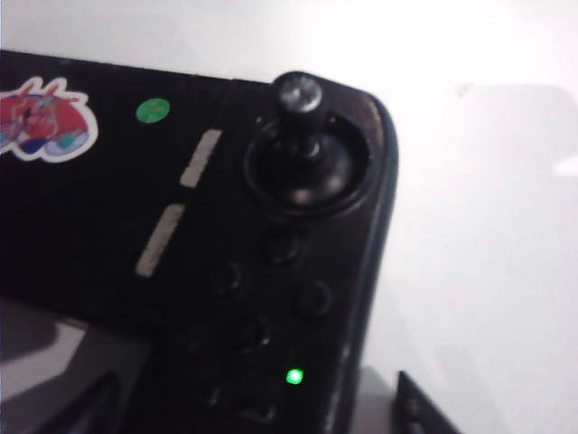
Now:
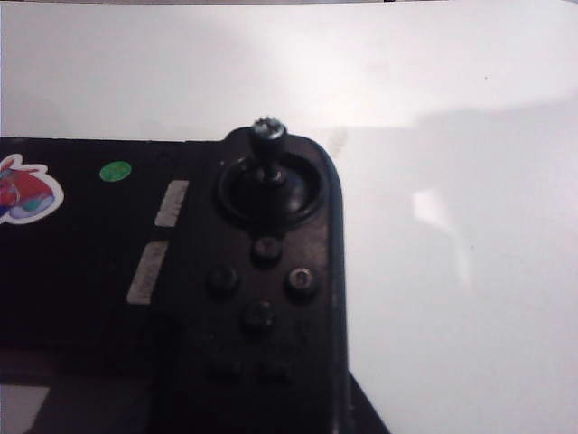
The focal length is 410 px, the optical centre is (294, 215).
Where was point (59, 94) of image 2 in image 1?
out of view
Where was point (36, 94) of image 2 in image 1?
out of view
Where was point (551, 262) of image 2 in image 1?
out of view
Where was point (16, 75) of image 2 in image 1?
out of view
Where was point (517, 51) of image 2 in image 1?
out of view
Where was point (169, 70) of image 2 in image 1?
out of view
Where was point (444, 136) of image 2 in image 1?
out of view
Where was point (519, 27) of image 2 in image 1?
out of view
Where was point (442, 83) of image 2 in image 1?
out of view
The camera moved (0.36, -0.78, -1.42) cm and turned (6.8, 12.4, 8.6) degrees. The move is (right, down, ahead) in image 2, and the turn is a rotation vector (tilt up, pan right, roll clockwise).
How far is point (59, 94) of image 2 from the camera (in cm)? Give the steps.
Match in image 1: out of view, so can't triangulate
Depth ~ 20.7 cm
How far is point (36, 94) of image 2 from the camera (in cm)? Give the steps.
Match in image 1: out of view, so can't triangulate
Depth ~ 20.7 cm
